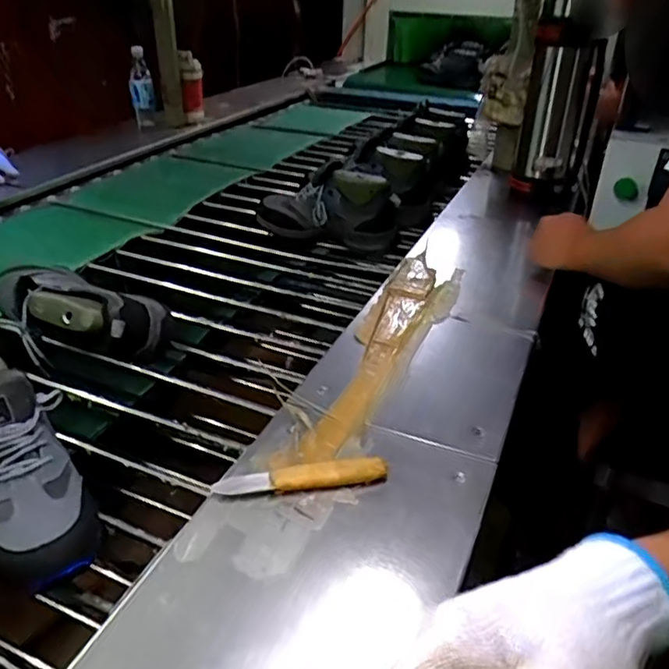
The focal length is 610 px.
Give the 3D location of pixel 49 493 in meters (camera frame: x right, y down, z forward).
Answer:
(-0.246, 0.137, 0.522)

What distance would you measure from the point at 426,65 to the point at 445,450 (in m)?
2.227

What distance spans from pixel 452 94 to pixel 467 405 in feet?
6.788

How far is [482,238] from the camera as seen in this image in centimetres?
111.1

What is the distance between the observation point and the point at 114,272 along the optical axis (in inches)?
40.28

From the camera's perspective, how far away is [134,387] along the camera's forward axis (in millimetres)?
779

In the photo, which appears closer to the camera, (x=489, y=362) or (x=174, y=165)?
(x=489, y=362)

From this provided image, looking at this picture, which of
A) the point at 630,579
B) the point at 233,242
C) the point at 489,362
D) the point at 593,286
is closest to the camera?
the point at 630,579

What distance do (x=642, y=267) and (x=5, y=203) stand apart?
1185 mm

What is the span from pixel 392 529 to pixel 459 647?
0.293m

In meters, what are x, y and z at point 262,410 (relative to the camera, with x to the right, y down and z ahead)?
(-0.086, 0.090, 0.720)

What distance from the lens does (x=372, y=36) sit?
8.550ft

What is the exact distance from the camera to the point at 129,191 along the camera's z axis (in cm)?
140.1

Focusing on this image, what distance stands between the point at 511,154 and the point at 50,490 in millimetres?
1175

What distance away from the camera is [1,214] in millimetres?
1221

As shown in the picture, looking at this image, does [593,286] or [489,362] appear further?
[593,286]

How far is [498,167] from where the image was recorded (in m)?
1.447

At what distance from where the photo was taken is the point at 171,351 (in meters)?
0.826

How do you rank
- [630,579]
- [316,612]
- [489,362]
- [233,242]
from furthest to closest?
[233,242], [489,362], [316,612], [630,579]

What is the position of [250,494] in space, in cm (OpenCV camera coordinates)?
(-7.8, 14.9, 56.2)

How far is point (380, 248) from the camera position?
41.82 inches

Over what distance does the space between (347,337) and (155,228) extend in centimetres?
60.9
